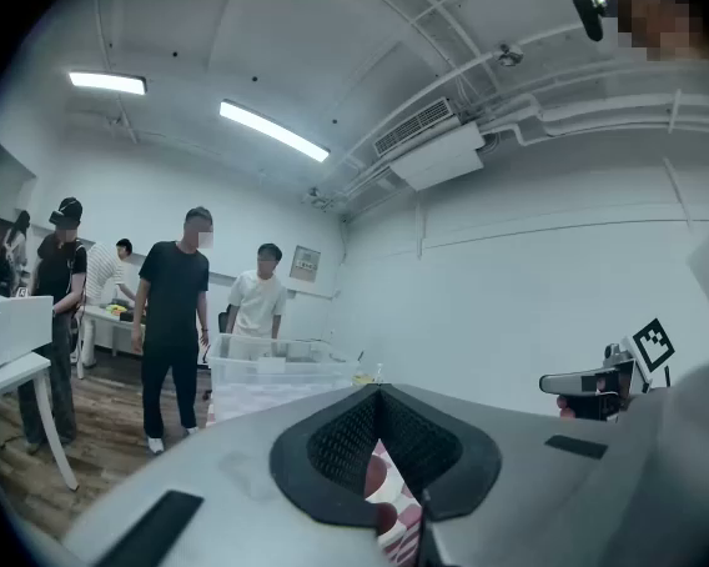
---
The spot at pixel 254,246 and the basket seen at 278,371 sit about 2.6 metres from each other.
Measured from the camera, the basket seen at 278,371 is 0.6 metres away.
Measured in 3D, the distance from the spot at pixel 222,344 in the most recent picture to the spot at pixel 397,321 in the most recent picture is 1.8 metres.
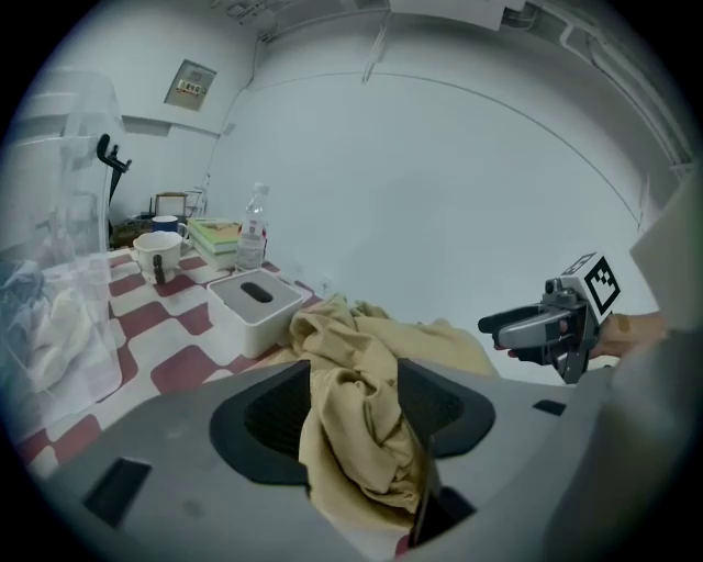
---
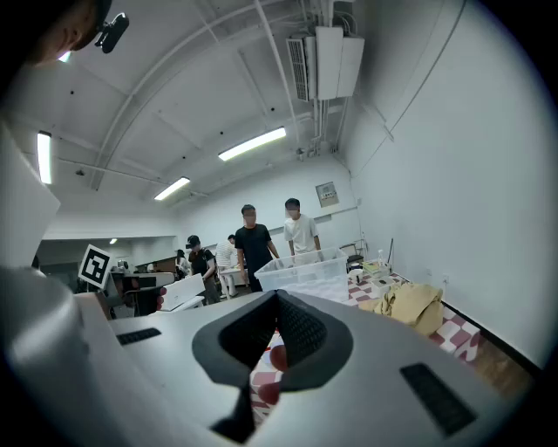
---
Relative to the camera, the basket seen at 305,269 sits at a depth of 0.8 metres.
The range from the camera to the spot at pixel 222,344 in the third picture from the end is 0.8 metres.
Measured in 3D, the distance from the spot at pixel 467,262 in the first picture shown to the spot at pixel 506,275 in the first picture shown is 0.4 metres.
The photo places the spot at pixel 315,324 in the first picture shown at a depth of 3.3 metres.
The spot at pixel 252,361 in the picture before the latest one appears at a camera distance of 0.2 metres.
